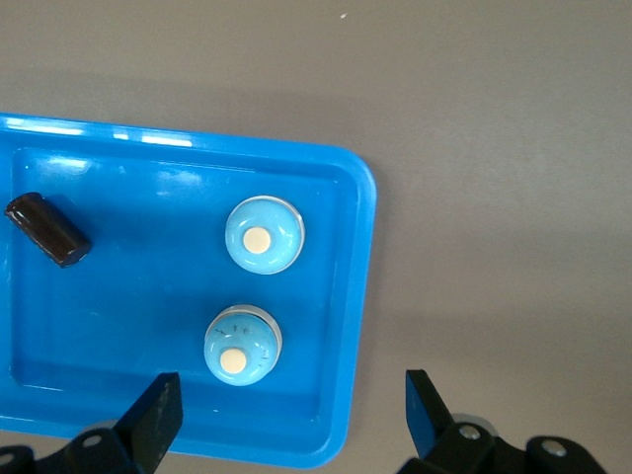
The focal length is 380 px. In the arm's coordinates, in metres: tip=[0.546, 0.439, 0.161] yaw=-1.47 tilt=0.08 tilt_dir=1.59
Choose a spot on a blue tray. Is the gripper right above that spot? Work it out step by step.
Blue tray: pixel (91, 328)
Going straight down, the gripper lands at: (318, 288)
Offset right in the picture ≈ -0.205 m
Offset up in the picture ≈ -0.037 m
Picture right, in the arm's axes = (cos(yaw), sin(yaw)) = (cos(-1.47), sin(-1.47)) = (0.101, -0.995)
Picture up, in the arm's axes = (-sin(yaw), cos(yaw)) = (0.995, 0.101)
Move = offset right × picture right + offset up × picture up = -0.205 × (0.101, -0.995) + (-0.037) × (0.995, 0.101) = (-0.058, 0.200) m
Target = tip + move = (0.546, 0.439) + (-0.058, 0.200) = (0.488, 0.639) m
Distance to move = √((-0.058)² + 0.200²) = 0.208 m
Lined up (within 0.02 m)? 0.208 ≥ 0.02, so no
